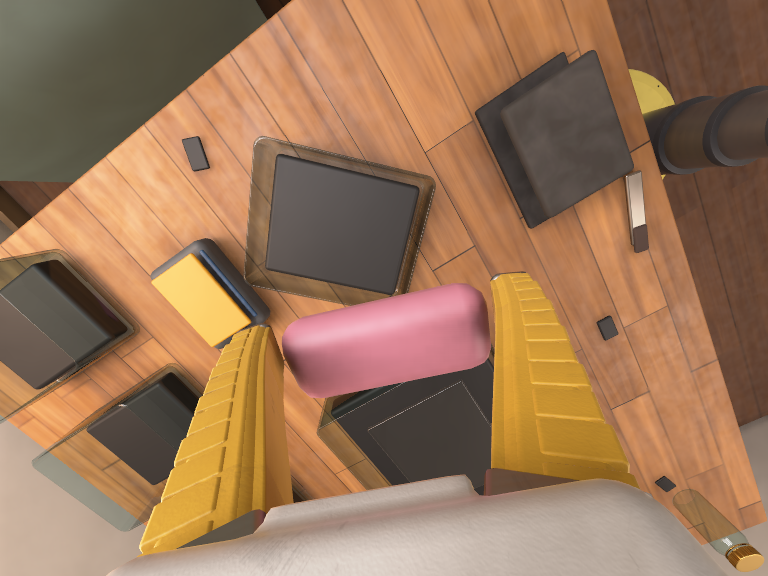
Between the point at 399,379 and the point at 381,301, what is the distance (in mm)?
43

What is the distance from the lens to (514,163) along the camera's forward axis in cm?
48.8

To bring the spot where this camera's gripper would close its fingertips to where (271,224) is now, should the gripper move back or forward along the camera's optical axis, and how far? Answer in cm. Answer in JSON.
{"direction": "forward", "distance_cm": 31.2}

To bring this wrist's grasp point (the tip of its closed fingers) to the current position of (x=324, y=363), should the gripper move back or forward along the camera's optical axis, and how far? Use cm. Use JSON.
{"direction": "back", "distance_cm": 2.0}

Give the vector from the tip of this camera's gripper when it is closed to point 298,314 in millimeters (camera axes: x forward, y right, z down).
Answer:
(412, -168, 33)

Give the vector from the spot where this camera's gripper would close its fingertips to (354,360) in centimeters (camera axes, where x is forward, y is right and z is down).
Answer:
(-2.0, -1.4, 1.8)

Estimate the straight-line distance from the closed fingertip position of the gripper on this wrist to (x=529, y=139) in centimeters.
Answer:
40.4

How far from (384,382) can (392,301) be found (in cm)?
4.4

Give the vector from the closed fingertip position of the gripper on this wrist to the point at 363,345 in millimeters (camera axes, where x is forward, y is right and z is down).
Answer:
(-24, -9, 9)

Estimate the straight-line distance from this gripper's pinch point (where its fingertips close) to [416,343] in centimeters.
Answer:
3.0

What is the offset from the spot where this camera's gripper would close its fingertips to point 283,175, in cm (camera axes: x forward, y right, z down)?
(28.8, -15.5, -19.3)

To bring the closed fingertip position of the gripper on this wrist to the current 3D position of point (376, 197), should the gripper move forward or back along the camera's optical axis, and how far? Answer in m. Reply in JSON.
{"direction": "forward", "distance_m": 0.301}

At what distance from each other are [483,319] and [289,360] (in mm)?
99

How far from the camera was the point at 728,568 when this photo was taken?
1.277 m

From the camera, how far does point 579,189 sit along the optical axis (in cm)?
44.6

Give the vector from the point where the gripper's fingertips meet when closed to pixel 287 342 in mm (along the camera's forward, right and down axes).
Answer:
(-20, -48, 9)

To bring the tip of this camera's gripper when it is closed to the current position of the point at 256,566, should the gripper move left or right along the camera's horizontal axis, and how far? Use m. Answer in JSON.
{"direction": "left", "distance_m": 0.017}

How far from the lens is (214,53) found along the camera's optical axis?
95.3 cm

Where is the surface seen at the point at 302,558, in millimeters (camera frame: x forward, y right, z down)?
(40, -11, 36)

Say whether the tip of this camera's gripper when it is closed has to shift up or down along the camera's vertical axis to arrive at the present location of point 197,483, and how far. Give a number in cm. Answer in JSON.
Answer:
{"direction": "down", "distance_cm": 2.7}
